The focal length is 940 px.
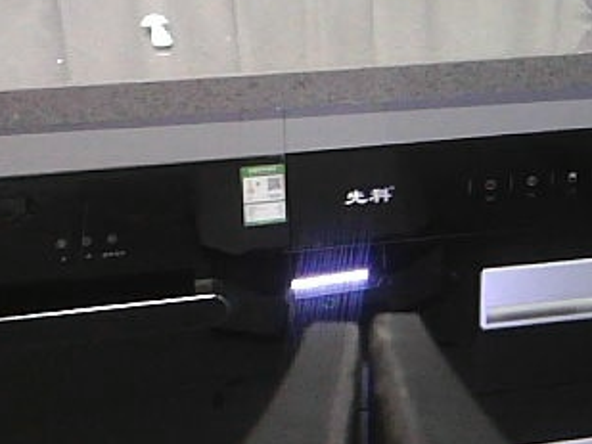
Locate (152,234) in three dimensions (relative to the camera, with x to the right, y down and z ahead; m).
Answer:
(-0.145, 0.012, 0.983)

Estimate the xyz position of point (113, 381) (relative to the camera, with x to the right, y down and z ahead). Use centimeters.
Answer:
(-18.8, 16.6, 102.9)

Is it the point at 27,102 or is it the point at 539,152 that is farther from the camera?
the point at 539,152

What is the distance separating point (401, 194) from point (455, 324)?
171 millimetres

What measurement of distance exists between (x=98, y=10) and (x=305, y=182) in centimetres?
49.9

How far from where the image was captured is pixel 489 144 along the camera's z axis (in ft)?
3.262

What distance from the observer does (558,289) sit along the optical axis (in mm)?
1069

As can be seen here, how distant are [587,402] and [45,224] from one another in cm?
65.0

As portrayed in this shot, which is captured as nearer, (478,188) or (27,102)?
(27,102)

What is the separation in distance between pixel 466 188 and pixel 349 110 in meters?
0.159

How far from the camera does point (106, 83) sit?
916 mm

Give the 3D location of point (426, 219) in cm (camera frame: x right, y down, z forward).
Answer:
(14.0, -0.3, 101.7)

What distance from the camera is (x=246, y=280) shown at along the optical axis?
39.95 inches

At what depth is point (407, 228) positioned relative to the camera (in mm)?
1018

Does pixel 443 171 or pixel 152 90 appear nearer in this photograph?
pixel 152 90

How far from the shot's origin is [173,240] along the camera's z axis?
0.988 metres

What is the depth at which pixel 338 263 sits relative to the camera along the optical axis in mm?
1022

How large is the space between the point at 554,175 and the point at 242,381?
40.6cm

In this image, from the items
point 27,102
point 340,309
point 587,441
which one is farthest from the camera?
point 587,441

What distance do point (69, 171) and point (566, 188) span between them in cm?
52.2

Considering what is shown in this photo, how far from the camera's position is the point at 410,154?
0.987 metres

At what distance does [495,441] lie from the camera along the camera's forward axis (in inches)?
3.45

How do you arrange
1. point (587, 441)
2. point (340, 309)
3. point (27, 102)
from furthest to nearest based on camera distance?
1. point (587, 441)
2. point (340, 309)
3. point (27, 102)
